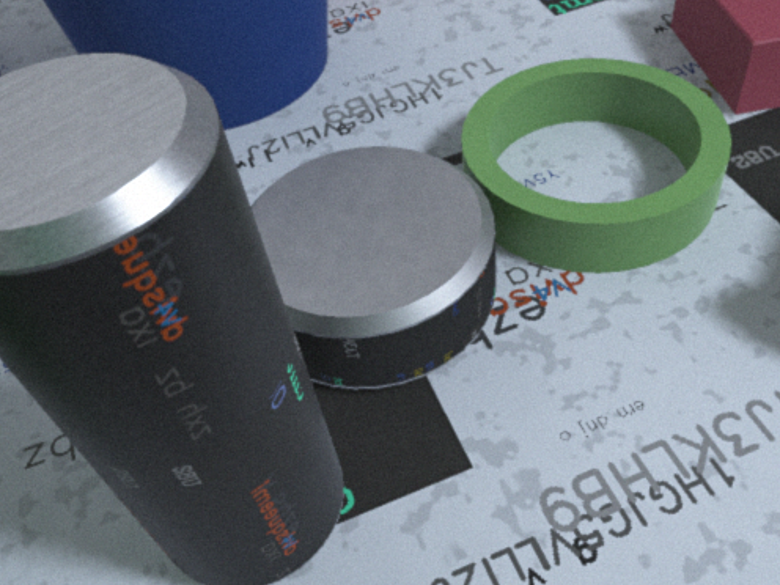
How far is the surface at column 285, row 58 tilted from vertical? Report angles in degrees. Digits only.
9
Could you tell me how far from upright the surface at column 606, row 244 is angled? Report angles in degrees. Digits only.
0
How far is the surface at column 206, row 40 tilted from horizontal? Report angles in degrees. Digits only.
83
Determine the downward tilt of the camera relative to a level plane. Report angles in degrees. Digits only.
49
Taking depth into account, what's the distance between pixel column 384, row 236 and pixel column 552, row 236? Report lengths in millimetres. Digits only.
59
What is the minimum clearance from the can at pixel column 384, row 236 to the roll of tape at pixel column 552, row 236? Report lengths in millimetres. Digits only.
6
